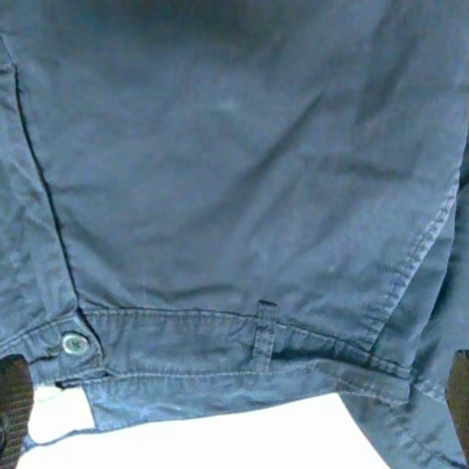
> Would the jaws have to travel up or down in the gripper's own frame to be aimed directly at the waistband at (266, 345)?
down
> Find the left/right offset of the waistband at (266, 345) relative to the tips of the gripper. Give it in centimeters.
1.7 centimetres to the right
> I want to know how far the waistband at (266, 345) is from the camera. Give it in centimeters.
~24.5 centimetres
